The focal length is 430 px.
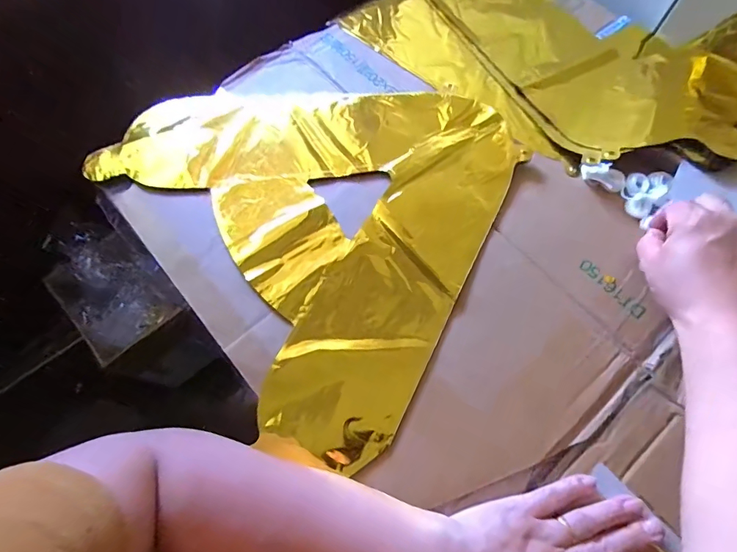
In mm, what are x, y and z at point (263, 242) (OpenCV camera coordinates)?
(-96, -31, 391)

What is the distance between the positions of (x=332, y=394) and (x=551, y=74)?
1.325 ft

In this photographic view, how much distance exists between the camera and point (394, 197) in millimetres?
396

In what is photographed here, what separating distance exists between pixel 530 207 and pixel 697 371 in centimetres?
18.7

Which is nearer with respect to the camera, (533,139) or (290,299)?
(290,299)

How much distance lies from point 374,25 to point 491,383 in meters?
0.420

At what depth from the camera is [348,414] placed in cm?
35.2

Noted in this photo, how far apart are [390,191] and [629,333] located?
0.238 meters

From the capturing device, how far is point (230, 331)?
0.364 meters

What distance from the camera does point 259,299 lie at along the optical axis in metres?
0.375

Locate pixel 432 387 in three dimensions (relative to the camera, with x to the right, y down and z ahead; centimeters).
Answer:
(5.1, 8.9, 33.9)

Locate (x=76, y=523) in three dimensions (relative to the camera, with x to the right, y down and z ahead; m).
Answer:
(-0.136, 0.116, 0.199)

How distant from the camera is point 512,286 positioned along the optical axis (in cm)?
36.8

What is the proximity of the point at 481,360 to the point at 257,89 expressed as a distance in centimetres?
37.0

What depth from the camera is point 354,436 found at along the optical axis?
347 mm

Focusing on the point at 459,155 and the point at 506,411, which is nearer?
the point at 506,411

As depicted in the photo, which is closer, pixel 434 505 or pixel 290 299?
pixel 434 505

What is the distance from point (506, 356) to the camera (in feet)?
1.138

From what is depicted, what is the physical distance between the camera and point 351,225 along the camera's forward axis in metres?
0.387

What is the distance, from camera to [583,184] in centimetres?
41.2

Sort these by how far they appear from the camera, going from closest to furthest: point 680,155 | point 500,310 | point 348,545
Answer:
point 348,545
point 500,310
point 680,155

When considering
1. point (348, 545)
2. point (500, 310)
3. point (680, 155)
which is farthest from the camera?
point (680, 155)

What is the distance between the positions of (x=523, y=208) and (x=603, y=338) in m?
0.132
